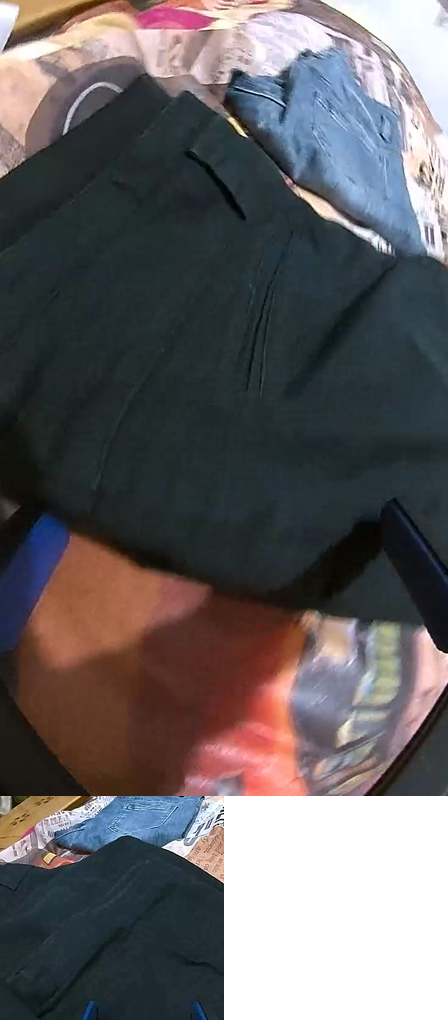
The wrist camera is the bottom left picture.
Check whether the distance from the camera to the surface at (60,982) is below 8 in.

yes

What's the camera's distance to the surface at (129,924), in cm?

16.9

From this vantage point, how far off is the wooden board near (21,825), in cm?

65.0

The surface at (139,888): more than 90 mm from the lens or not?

yes

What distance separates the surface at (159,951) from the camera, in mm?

150

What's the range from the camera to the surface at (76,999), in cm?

12.9

